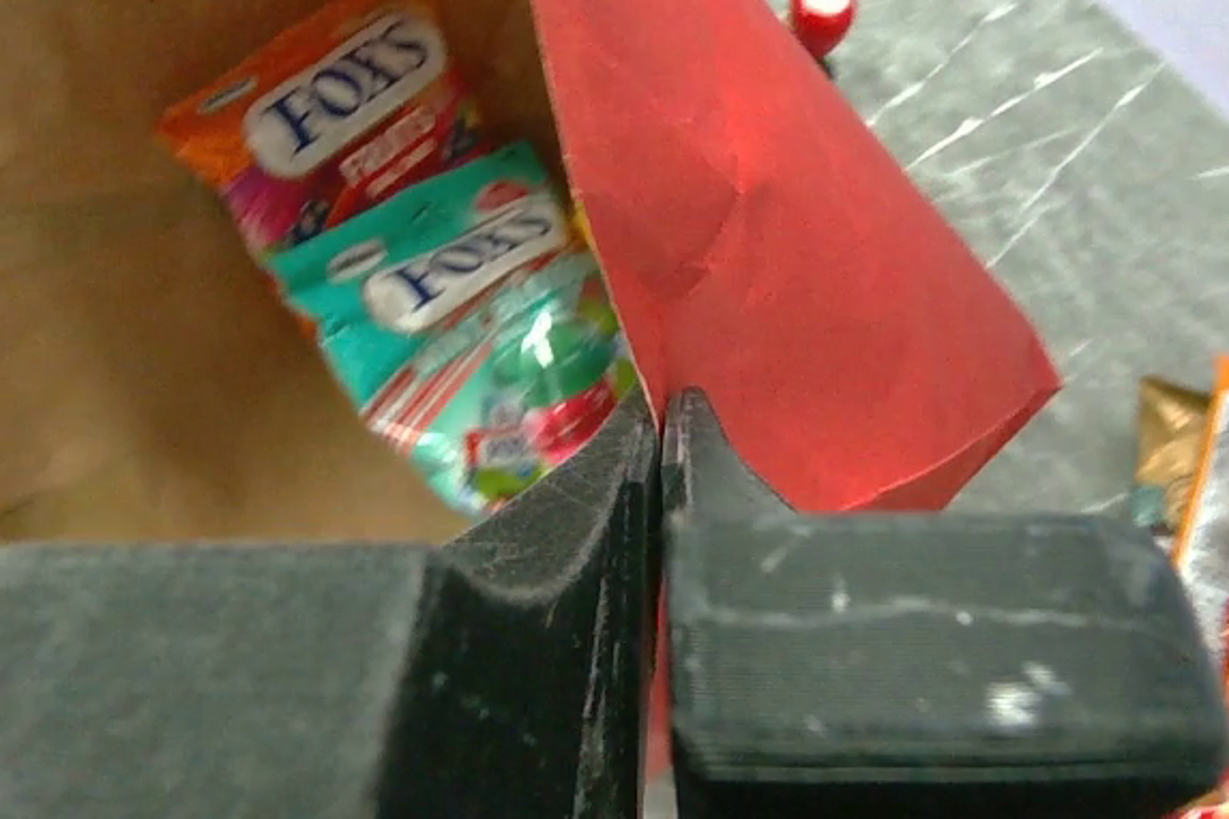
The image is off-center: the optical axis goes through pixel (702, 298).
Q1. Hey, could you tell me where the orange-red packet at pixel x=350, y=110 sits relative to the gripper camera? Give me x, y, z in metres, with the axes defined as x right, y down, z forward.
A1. (-0.134, -0.071, 0.319)

